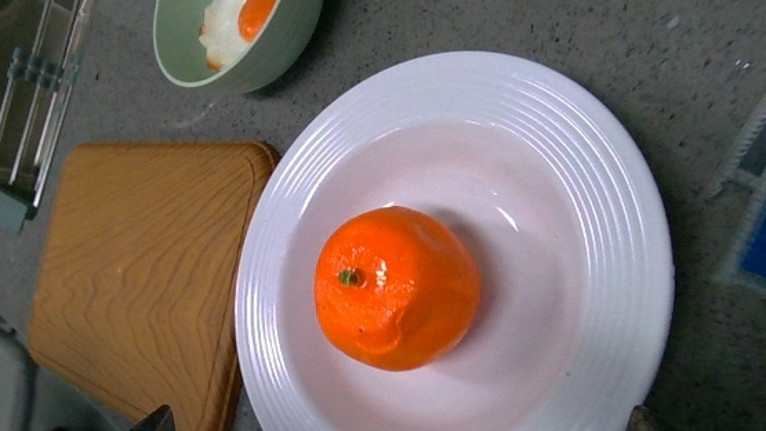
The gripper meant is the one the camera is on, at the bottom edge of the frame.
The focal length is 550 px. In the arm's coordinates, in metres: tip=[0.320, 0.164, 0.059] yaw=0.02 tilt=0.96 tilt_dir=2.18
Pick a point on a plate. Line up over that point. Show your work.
Plate: pixel (592, 181)
Where the gripper would land: (582, 424)
Error right in the picture ~ 0.011 m
Error up in the picture ~ 0.091 m
Picture right, in the arm's axes = (cos(yaw), sin(yaw)) = (cos(0.02), sin(0.02)) = (1.000, 0.020)
Picture up, in the arm's axes = (-sin(yaw), cos(yaw)) = (-0.020, 1.000)
Move = error right * picture right + error up * picture up = 0.011 * (1.000, 0.020) + 0.091 * (-0.020, 1.000) = (0.009, 0.091) m
Target = tip + move = (0.320, 0.164) + (0.009, 0.091) = (0.329, 0.255) m
Distance to move = sqrt(0.009**2 + 0.091**2) = 0.091 m
Lined up before the move (within 0.02 m)? 0.091 >= 0.02, so no
